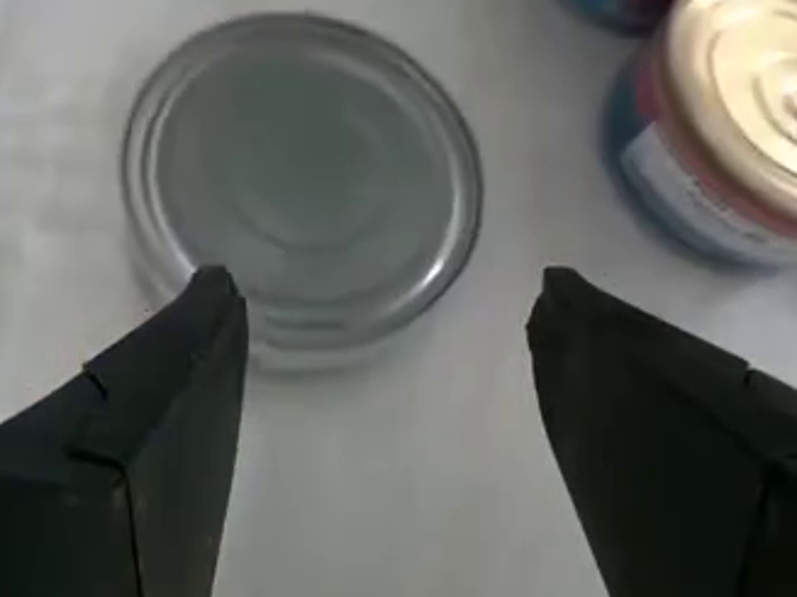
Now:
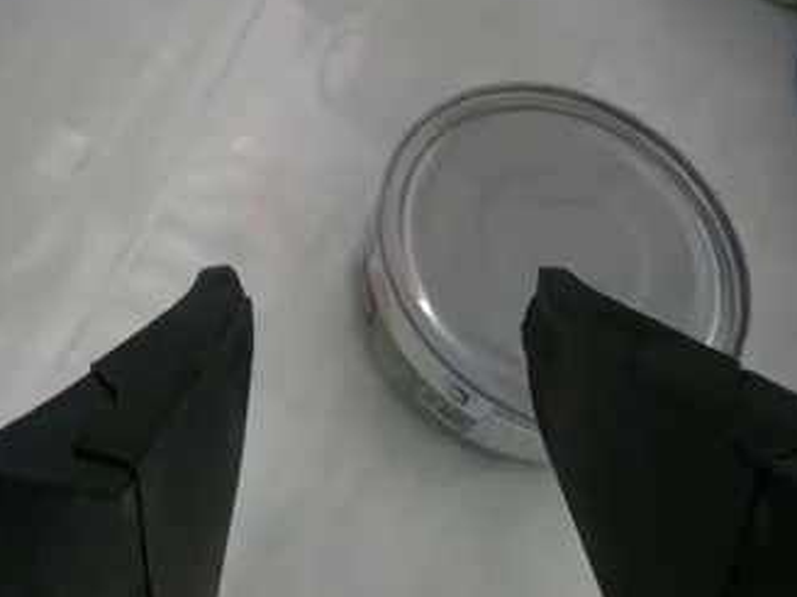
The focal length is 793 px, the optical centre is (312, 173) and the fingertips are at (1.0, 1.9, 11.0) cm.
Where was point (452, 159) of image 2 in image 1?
[186, 114]
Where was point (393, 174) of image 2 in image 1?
[130, 144]
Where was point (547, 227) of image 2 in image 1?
[289, 158]
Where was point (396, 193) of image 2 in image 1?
[136, 163]
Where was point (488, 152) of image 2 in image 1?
[224, 96]
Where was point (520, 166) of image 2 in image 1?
[253, 104]
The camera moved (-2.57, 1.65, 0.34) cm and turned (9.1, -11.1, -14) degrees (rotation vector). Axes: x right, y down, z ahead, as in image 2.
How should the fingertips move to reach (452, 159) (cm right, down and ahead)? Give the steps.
In image 1: (186, 114)
Lens distortion: small
Without the rotation = (186, 114) rotated by (-9.1, 11.1, 14) degrees = (342, 230)
Parallax in x = 342 - 452 = -110 px
Pixels from centre = 342 - 312 = 30 px
Depth = (focal length * move right - pixels from centre * move ahead) / parallax = (793 * (-2.57) - 30 * 0.34) / (-110) = (-2038.01 - 10.2) / (-110) = -2048.21 / (-110) = 18.6 cm
Right of the camera = (x - centre x) * depth / focal length = (452 - 312) * 18.6 / 793 = 3.3 cm
Down from the camera = (y - centre y) * depth / focal length = (159 - 173) * 18.6 / 793 = -0.3 cm
Offset = (right, down, depth) - fingertips = (3.3, -0.3, 18.6) - (1.0, 1.9, 11.0) = (2.3, -2.2, 7.6) cm
Would the fingertips close on that exact spot? no
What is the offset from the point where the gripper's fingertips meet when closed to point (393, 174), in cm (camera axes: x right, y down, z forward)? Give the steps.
In image 1: (130, 144)
Lens distortion: small
Without the rotation = (130, 144) rotated by (-9.1, 11.1, 14) degrees = (282, 245)
Parallax in x = 282 - 393 = -111 px
Pixels from centre = 282 - 312 = -30 px
Depth = (focal length * move right - pixels from centre * move ahead) / parallax = (793 * (-2.57) - (-30) * 0.34) / (-111) = (-2038.01 - (-10.2)) / (-111) = -2027.81 / (-111) = 18.3 cm
Right of the camera = (x - centre x) * depth / focal length = (393 - 312) * 18.3 / 793 = 1.9 cm
Down from the camera = (y - centre y) * depth / focal length = (174 - 173) * 18.3 / 793 = 0.0 cm
Offset = (right, down, depth) - fingertips = (1.9, 0.0, 18.3) - (1.0, 1.9, 11.0) = (0.9, -1.9, 7.3) cm
Would the fingertips close on that exact spot? no
